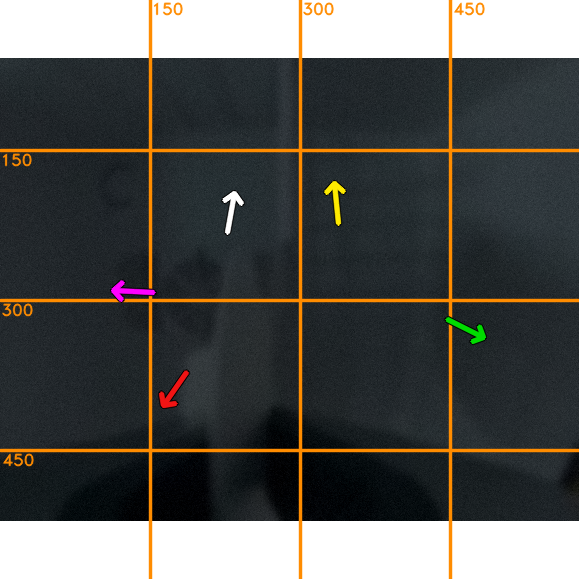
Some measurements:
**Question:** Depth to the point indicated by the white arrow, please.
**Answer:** ~291 mm.

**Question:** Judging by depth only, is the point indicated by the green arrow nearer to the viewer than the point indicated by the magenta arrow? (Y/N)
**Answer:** Y.

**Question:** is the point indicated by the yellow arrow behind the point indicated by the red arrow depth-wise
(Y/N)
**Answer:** N.

